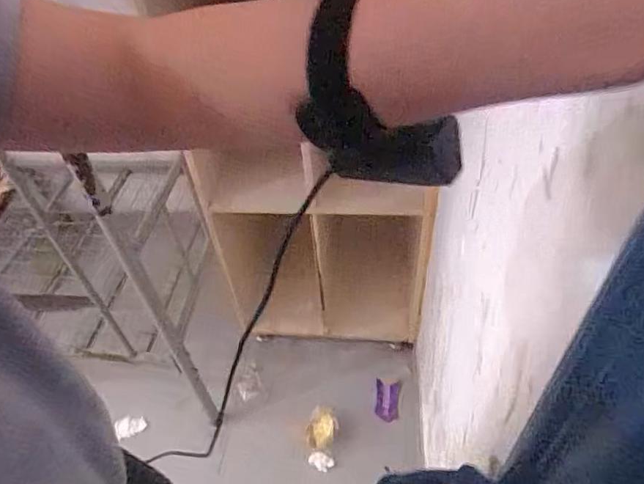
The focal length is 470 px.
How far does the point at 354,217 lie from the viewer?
1.269 m

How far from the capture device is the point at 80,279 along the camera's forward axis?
3.447ft

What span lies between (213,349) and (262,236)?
0.513 meters

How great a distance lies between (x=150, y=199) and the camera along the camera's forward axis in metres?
2.012

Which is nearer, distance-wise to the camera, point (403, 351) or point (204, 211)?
point (204, 211)

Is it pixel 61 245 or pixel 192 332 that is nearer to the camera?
pixel 61 245

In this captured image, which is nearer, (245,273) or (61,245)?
(61,245)

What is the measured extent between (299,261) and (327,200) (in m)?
0.285

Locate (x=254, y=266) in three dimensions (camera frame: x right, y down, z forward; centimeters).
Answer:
(-20.2, 7.3, 140.7)

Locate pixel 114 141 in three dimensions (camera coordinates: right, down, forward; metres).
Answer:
(-0.131, -0.064, 0.292)

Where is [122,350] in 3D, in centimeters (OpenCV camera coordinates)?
(-53.1, 29.0, 125.2)

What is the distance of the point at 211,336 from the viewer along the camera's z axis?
1593 mm

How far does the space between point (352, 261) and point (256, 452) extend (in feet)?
2.190

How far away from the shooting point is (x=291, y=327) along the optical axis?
1.638 m

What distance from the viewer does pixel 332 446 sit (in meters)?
1.479

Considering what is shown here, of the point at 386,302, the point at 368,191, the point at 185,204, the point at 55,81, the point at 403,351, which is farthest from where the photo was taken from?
the point at 185,204

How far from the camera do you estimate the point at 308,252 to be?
1.416 metres

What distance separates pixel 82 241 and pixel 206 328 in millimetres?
709

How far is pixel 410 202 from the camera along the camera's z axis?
1.181m

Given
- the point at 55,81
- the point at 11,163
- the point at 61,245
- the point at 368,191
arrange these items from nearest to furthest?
1. the point at 55,81
2. the point at 11,163
3. the point at 61,245
4. the point at 368,191

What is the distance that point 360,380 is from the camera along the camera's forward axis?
162.2 cm

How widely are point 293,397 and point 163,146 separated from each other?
1450mm

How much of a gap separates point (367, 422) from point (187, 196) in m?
1.153
